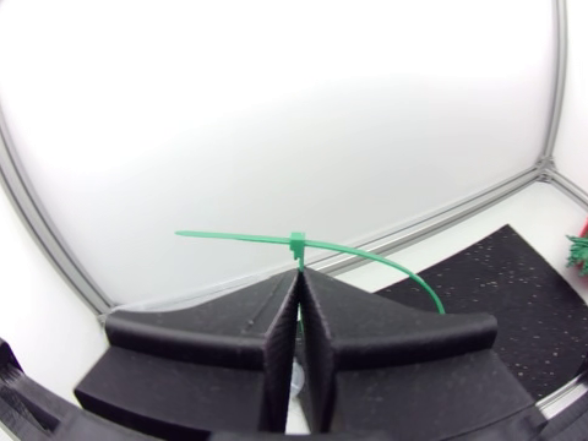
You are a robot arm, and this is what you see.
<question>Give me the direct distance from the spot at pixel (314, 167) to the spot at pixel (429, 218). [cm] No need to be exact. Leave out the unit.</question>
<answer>33</answer>
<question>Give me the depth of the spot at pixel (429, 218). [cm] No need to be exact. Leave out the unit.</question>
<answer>60</answer>
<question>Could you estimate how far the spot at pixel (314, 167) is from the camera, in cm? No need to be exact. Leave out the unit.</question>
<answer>47</answer>
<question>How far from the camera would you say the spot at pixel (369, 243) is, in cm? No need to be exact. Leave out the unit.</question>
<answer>59</answer>
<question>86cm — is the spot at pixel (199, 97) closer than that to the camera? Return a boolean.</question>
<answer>True</answer>
